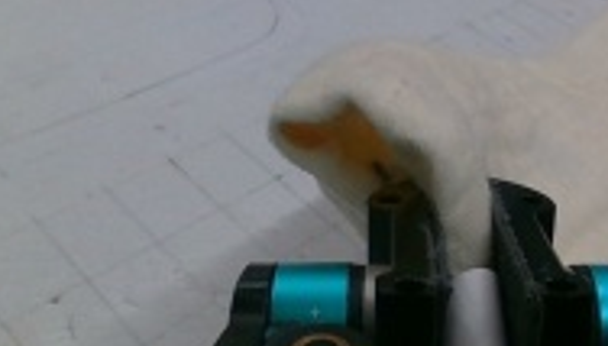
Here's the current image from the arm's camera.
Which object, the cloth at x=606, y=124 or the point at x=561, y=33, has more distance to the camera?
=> It would be the point at x=561, y=33.
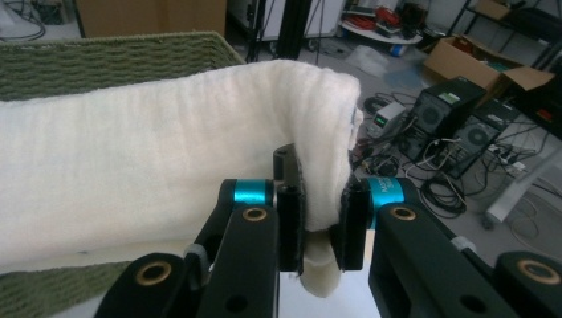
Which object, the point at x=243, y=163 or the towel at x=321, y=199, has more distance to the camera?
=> It would be the point at x=243, y=163.
